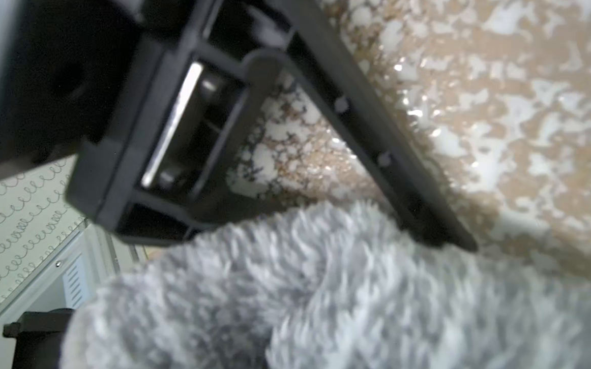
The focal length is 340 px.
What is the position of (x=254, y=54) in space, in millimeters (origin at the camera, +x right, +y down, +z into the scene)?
(-8, -23, 64)

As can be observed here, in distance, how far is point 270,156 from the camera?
87 millimetres

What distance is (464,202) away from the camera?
7.8cm

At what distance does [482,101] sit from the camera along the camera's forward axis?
6.8cm

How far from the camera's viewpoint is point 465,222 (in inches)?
3.13

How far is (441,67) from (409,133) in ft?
0.050

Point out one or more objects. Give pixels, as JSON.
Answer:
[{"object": "grey cloth", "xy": [364, 317]}]

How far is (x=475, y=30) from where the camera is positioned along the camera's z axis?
0.208 ft

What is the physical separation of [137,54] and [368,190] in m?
0.056

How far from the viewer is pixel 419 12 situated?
0.066 m

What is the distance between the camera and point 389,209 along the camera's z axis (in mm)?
79

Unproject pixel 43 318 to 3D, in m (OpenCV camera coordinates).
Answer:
(-0.191, 0.094, 0.287)

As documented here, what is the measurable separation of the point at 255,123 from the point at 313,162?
1.7 centimetres

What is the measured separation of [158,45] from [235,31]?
0.014 meters

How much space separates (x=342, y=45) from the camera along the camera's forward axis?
0.066 m
